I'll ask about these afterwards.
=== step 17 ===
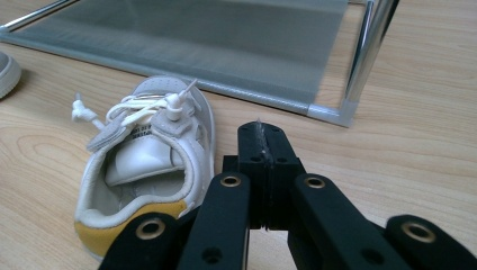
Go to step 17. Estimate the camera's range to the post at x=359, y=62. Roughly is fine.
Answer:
158mm
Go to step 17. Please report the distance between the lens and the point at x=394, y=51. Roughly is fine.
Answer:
270mm
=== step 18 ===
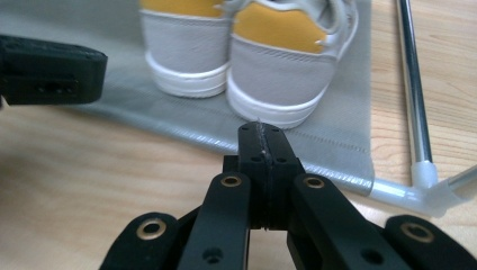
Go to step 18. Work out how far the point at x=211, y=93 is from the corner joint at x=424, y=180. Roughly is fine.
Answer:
132mm
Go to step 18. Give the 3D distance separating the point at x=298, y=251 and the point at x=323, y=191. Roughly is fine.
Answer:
18mm
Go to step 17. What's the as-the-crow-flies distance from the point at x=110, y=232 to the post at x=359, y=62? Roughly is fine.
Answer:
170mm
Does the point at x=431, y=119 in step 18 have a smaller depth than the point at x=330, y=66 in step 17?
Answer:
yes
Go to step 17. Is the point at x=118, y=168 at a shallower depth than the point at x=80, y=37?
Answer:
yes
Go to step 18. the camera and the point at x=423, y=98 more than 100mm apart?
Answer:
yes
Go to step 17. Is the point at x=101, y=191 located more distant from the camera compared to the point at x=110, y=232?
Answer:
yes
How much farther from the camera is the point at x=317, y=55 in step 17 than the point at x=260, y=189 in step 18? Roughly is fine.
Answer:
190mm
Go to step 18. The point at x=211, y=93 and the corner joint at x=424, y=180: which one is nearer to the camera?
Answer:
the corner joint at x=424, y=180
